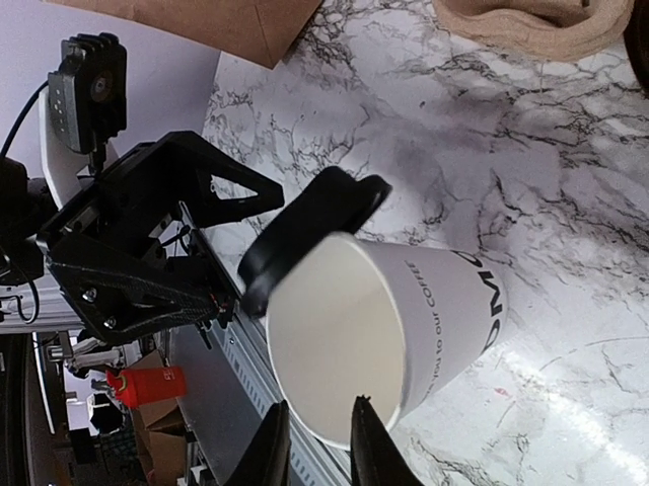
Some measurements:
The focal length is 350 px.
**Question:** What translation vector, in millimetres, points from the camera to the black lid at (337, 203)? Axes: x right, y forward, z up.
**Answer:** [9, 144, 15]

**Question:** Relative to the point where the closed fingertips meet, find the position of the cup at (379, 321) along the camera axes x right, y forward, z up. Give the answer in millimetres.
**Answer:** [33, 88, 8]

